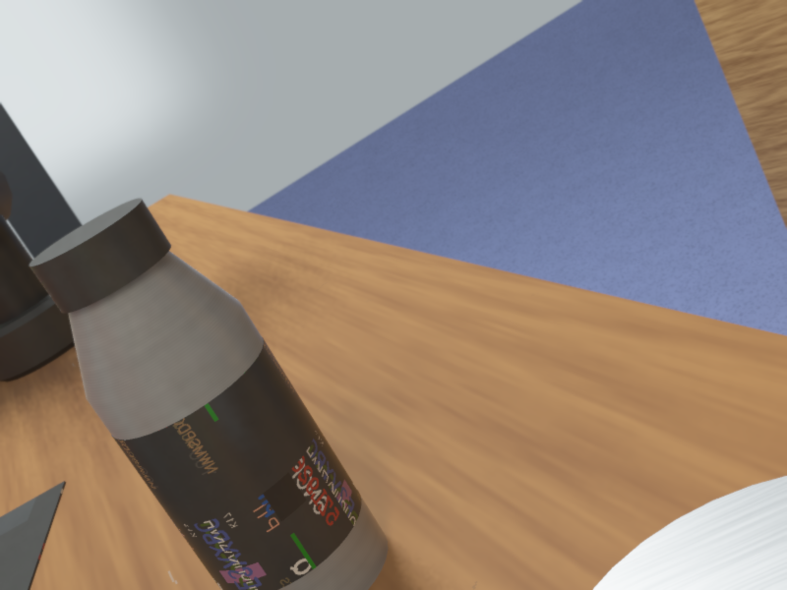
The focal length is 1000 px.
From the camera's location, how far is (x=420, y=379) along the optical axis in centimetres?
34.9

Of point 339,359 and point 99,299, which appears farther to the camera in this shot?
point 339,359

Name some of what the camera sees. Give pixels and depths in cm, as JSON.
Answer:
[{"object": "bottle", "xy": [208, 412], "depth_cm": 23.0}]

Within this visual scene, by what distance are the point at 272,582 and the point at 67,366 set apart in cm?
41.7

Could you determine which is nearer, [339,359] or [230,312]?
[230,312]

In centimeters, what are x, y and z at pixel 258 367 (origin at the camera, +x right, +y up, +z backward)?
(-3.2, -1.7, -24.0)

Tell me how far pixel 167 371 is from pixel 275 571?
0.189 feet

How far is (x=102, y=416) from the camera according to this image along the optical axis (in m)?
0.236

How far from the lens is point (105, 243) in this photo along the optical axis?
223 mm

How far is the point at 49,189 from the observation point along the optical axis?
2.551m

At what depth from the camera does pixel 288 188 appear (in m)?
4.818

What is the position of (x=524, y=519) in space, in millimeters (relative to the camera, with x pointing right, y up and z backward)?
(32, -55, -247)

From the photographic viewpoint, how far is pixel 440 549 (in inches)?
9.99

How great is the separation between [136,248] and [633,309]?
0.162 meters

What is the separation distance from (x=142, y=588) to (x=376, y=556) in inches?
3.81

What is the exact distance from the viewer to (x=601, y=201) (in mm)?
2575

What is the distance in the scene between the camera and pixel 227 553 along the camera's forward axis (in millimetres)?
242

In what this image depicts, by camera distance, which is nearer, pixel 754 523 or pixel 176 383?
pixel 754 523
